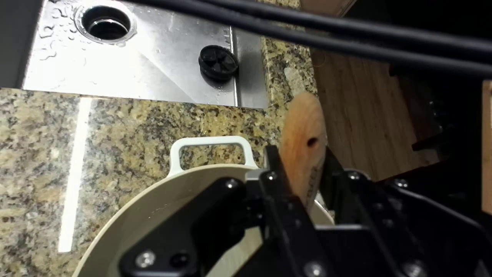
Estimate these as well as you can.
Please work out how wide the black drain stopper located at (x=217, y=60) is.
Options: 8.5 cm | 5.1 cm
8.5 cm
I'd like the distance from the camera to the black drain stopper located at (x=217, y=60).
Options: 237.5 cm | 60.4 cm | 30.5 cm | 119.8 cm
60.4 cm
